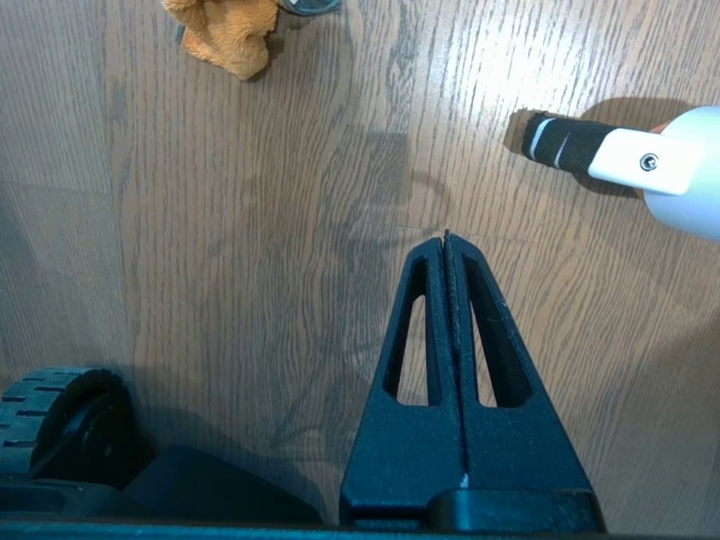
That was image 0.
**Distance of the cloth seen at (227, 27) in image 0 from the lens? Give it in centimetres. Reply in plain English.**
The distance from the camera to the cloth seen at (227, 27) in image 0 is 31.9 centimetres.

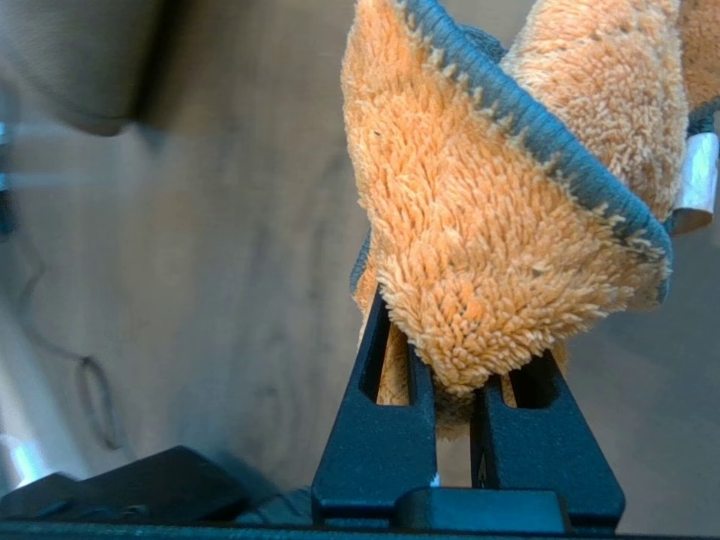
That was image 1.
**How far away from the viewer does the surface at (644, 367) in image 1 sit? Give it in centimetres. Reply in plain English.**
Measured from the camera, the surface at (644, 367) in image 1 is 23.2 centimetres away.

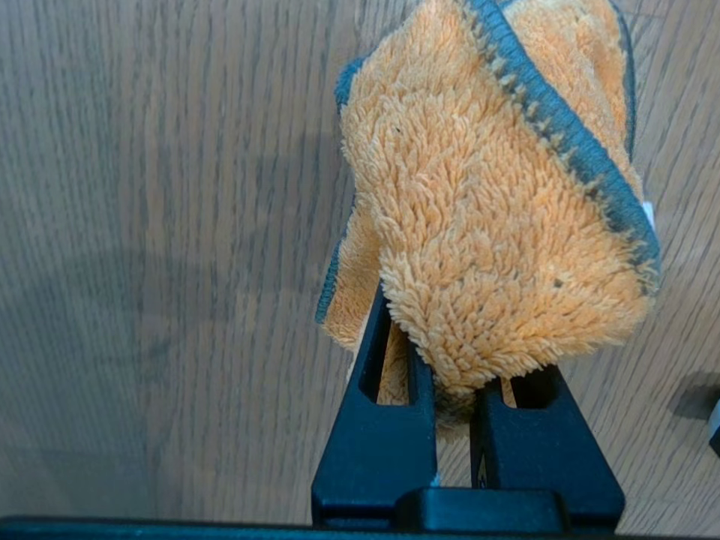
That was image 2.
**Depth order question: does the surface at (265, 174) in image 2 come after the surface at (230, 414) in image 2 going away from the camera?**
no

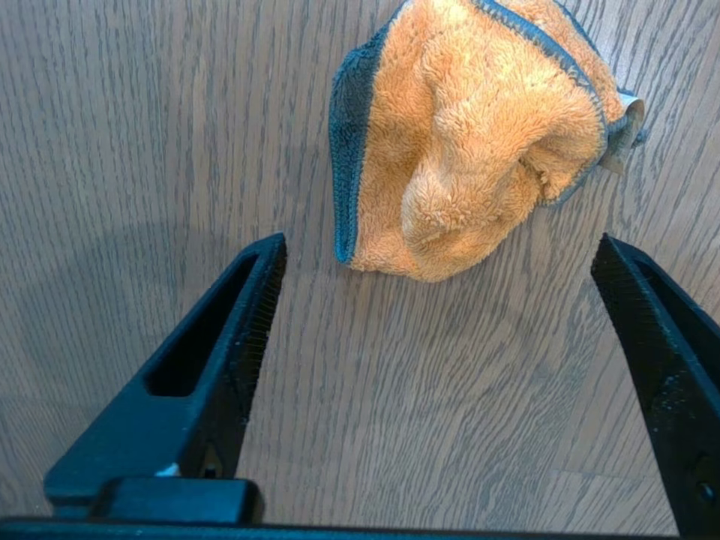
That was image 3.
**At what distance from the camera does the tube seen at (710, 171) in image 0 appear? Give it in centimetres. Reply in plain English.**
The camera sees the tube seen at (710, 171) in image 0 at a depth of 23.2 centimetres.

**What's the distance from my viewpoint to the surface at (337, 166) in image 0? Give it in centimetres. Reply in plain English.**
The surface at (337, 166) in image 0 lies at roughly 39.8 centimetres from the camera.

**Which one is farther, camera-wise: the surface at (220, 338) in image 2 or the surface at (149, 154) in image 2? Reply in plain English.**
Ranking the surface at (220, 338) in image 2 and the surface at (149, 154) in image 2 by depth, the farther comes out as the surface at (220, 338) in image 2.

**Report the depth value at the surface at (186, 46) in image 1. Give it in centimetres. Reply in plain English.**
The surface at (186, 46) in image 1 is at a depth of 49.7 centimetres.

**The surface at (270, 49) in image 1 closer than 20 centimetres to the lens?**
no

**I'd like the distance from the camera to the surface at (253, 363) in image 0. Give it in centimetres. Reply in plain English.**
The camera is separated from the surface at (253, 363) in image 0 by 47.8 centimetres.

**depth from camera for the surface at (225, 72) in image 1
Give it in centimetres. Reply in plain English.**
Measured from the camera, the surface at (225, 72) in image 1 is 46.1 centimetres away.

